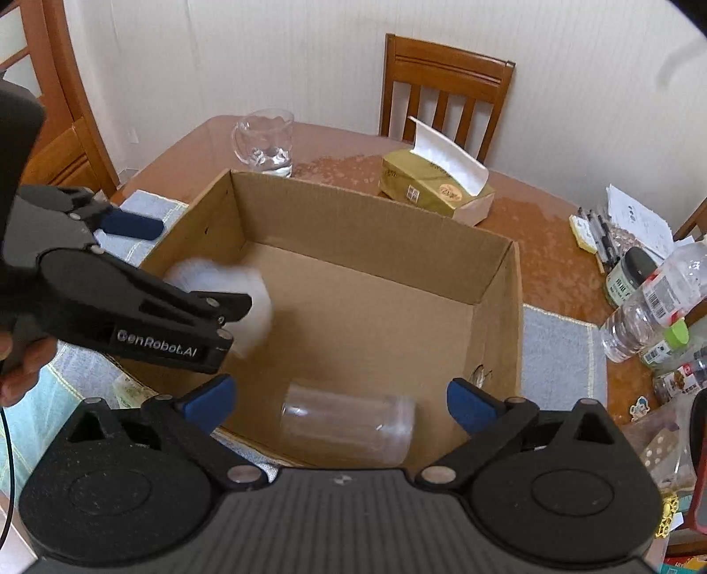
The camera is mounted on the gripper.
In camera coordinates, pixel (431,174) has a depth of 15.0 inches.
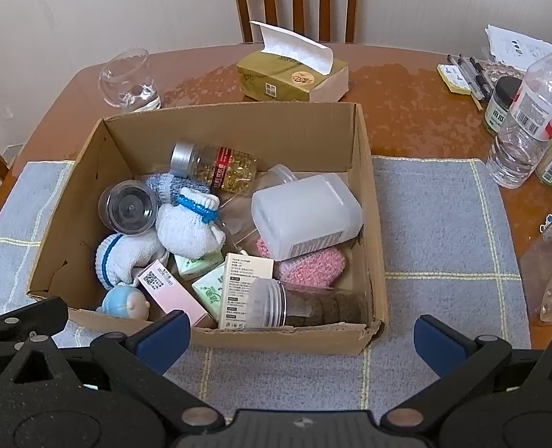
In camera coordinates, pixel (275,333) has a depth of 8.4 inches.
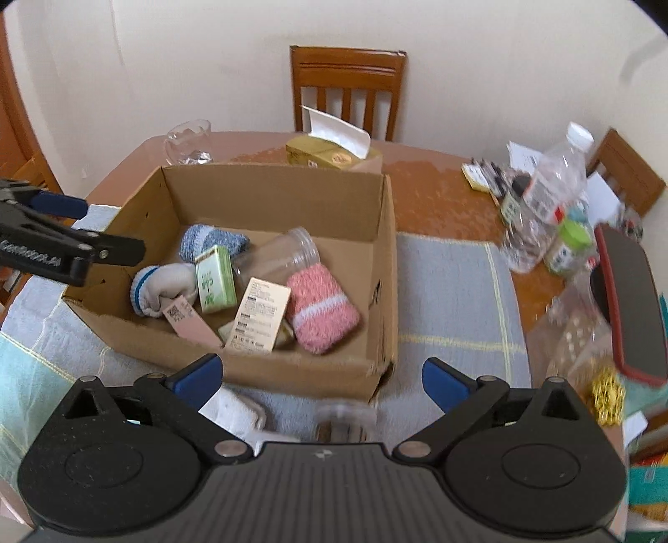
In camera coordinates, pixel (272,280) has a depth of 12.5 inches.
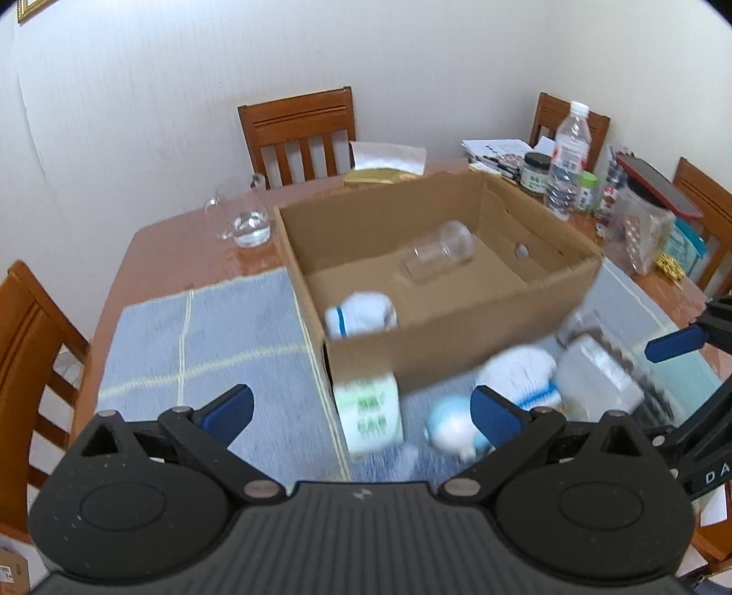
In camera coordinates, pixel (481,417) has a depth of 4.9 inches.
